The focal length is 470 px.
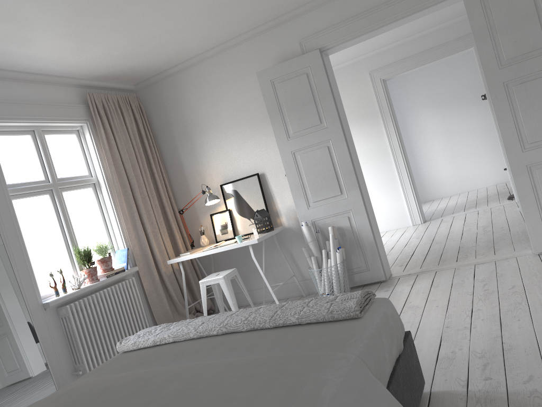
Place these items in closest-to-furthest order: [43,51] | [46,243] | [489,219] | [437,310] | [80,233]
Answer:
[437,310] < [43,51] < [46,243] < [80,233] < [489,219]

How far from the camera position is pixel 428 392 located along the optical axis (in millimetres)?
2323

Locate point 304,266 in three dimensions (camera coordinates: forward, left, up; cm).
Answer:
(497, -36, -68)

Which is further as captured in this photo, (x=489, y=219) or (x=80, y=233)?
(x=489, y=219)

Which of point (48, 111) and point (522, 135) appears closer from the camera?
point (522, 135)

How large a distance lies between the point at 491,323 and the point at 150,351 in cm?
204

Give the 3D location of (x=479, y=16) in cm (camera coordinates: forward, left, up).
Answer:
(392, -174, 154)

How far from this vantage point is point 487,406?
2.06 metres

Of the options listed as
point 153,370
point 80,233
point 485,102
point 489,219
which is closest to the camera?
point 153,370

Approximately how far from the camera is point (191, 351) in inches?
86.7

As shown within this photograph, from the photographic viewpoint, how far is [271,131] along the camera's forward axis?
16.1 feet

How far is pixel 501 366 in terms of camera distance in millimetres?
2359

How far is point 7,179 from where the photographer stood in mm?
3959

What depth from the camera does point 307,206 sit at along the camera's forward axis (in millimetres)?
4712

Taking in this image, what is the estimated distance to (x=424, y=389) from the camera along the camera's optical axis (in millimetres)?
2366

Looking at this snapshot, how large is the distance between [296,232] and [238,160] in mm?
1004

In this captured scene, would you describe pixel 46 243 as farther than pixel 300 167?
No

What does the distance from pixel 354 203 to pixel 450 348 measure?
2040mm

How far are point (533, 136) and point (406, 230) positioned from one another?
343cm

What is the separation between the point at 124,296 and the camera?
444 centimetres

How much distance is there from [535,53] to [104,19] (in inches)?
135

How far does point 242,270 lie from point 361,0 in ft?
9.92

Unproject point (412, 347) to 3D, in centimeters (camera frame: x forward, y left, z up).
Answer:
(228, -69, -71)
